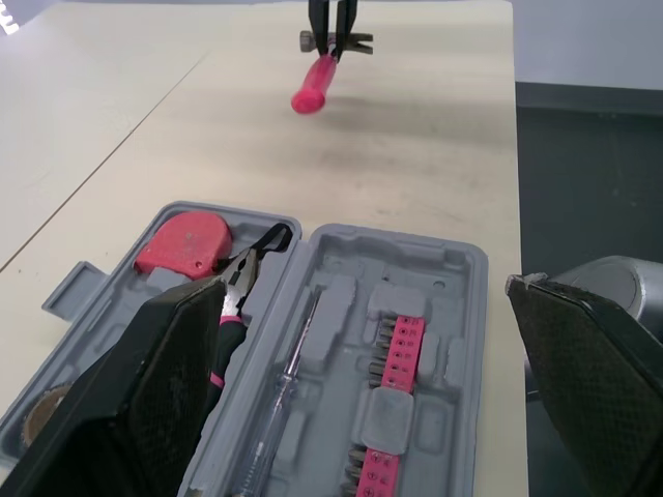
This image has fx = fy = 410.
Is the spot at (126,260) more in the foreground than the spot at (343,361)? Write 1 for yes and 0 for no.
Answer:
0
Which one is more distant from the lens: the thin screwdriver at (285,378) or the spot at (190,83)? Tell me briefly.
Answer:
Looks like the spot at (190,83).
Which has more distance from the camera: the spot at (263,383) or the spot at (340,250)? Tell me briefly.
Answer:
Farther: the spot at (340,250)
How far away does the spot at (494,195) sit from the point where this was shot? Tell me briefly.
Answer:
Looks like 317 mm.
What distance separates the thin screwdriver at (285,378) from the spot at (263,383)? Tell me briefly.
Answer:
That's roughly 13 mm.
